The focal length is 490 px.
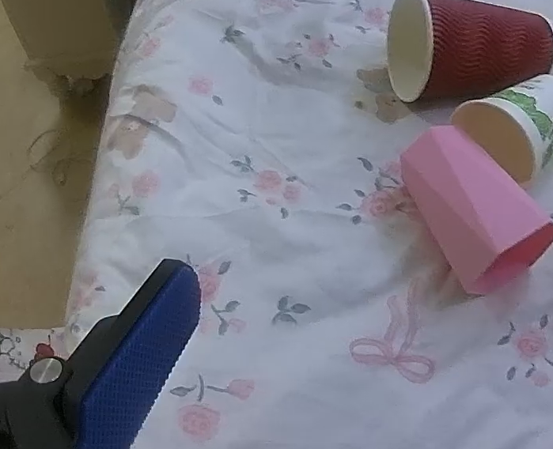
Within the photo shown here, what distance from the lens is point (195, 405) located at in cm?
25.1

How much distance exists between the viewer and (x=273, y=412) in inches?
9.83

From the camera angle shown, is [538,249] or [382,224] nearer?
[538,249]

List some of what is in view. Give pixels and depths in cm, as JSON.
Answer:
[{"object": "pink faceted cup", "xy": [475, 217], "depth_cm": 24.5}]

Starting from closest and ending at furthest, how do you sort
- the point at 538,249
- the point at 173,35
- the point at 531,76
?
the point at 538,249 < the point at 531,76 < the point at 173,35

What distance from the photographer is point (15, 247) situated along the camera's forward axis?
2.944 ft

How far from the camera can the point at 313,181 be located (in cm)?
32.7

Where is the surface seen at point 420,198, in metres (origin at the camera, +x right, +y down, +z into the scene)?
(0.087, -0.015, 0.287)

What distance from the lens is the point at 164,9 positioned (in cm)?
40.2

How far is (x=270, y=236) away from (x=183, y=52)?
0.176m

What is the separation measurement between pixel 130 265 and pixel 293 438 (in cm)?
13.7

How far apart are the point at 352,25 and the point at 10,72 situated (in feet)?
3.646

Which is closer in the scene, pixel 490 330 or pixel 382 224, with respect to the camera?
pixel 490 330

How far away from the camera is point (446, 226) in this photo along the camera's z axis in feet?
0.873

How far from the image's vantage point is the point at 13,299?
2.774ft

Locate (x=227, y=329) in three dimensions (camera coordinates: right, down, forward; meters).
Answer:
(-0.030, 0.060, 0.278)

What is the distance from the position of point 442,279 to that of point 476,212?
0.183 ft

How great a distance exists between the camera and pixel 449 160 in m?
0.267
